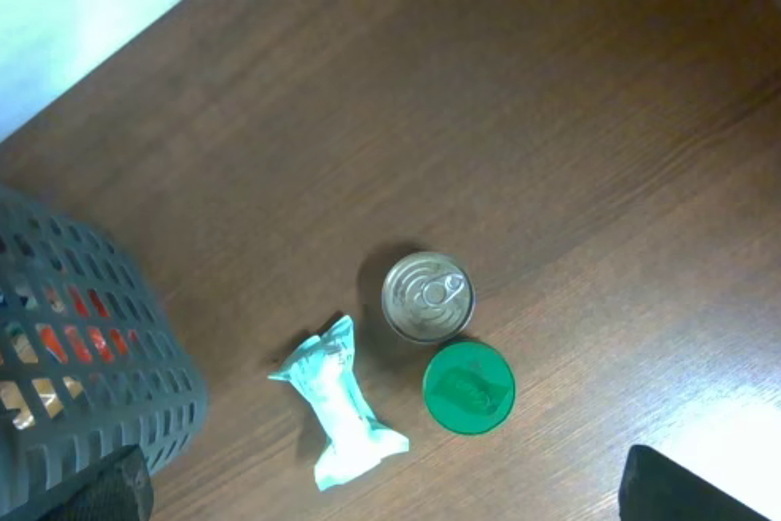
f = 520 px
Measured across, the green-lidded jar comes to 6.6 cm.
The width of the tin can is 7.5 cm.
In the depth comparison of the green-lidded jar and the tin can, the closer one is the green-lidded jar.
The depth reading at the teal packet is 41.5 cm.
